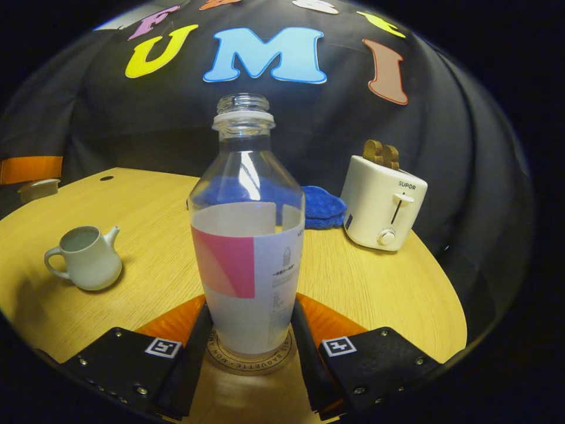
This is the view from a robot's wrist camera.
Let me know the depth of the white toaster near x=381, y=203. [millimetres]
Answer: 261 millimetres
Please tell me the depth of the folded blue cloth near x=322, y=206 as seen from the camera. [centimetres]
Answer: 36.0 centimetres
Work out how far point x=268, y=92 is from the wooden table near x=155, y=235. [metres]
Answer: 0.449 metres
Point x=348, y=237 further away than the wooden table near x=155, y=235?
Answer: Yes
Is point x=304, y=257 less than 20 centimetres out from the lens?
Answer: No
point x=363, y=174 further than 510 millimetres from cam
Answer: No
